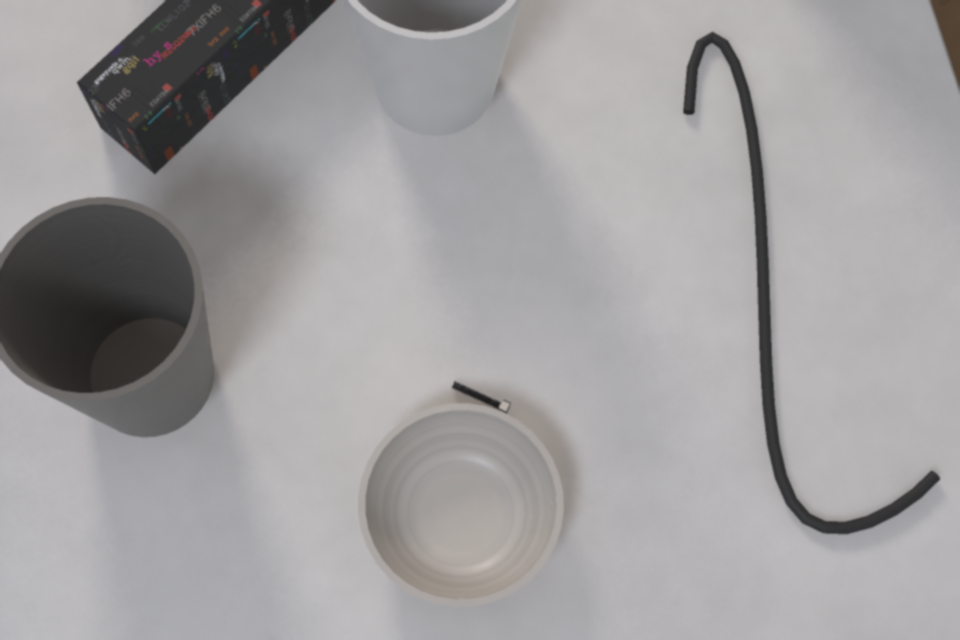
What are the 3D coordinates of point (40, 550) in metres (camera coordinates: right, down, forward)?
(-0.187, 0.098, 0.605)

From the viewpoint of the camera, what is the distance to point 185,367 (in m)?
0.545

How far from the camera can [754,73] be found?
26.91 inches

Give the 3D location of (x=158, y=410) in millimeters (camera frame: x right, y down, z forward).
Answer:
(-129, 36, 569)

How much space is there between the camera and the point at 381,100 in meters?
0.660

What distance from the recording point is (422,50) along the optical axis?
1.875ft

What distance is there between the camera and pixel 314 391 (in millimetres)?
629

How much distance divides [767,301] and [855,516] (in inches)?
4.02

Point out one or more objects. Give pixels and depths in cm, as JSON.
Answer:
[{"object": "bolt", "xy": [482, 398], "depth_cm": 62.5}, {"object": "cup", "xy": [108, 315], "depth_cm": 61.9}]

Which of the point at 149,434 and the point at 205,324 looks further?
the point at 149,434

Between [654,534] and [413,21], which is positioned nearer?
[654,534]

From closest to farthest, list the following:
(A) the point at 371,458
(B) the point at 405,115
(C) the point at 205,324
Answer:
(C) the point at 205,324, (A) the point at 371,458, (B) the point at 405,115

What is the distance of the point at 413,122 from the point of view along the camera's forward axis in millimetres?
657

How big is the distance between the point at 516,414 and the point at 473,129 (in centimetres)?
14.0

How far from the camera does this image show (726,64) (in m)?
0.685

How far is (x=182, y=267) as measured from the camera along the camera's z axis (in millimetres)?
562

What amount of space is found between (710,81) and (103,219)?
0.974 feet

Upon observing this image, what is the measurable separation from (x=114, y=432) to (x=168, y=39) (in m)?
0.175
